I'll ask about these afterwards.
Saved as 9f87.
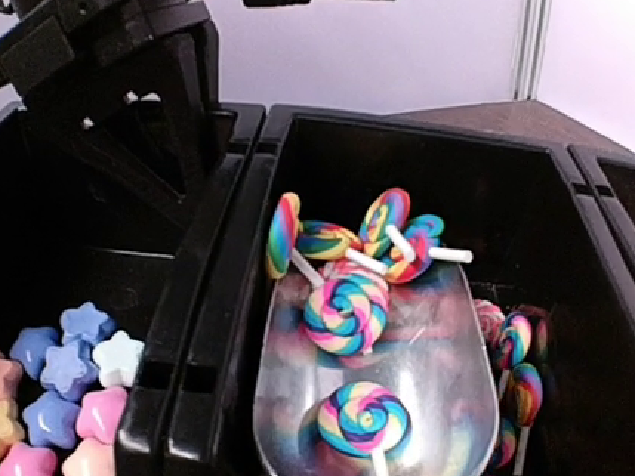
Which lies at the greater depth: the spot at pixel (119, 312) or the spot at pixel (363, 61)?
spot at pixel (363, 61)
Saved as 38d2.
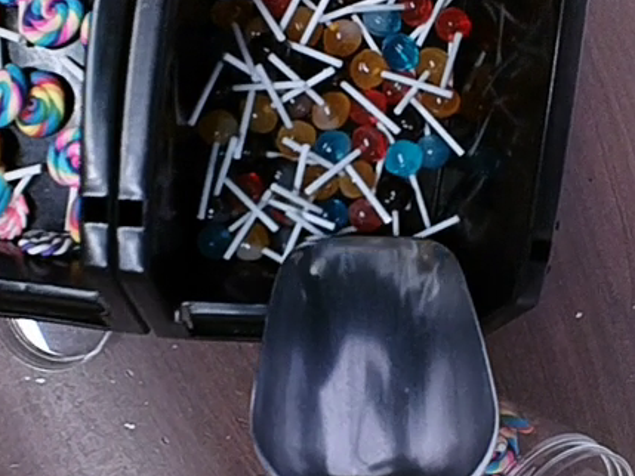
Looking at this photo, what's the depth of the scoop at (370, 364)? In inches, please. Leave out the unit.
4.8
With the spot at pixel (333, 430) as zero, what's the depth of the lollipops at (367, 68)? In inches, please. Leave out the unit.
2.7
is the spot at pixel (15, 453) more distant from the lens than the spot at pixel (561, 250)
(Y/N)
N
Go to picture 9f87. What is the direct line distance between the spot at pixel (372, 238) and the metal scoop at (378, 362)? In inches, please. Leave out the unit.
1.7
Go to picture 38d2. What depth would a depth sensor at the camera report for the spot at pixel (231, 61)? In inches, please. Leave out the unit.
6.9
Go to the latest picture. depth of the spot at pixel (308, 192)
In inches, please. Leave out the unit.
7.2
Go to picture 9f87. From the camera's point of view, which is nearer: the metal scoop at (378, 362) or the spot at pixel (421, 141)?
metal scoop at (378, 362)
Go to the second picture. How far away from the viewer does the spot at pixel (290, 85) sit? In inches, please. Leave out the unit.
7.0
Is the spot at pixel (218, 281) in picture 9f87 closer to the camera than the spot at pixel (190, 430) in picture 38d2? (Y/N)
Y
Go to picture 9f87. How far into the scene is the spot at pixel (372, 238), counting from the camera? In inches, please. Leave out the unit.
6.4
